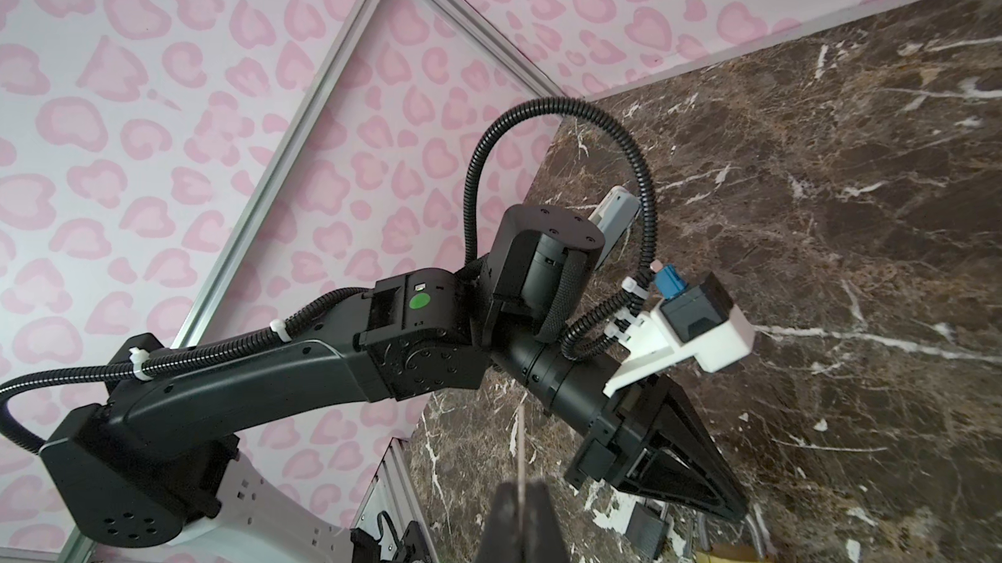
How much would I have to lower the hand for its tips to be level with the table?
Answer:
272 mm.
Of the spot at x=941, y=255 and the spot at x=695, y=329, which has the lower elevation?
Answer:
The spot at x=941, y=255.
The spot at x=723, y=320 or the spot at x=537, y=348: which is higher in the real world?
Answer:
The spot at x=537, y=348.
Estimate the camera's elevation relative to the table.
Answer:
338 mm.
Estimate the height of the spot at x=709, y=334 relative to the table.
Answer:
128 mm.
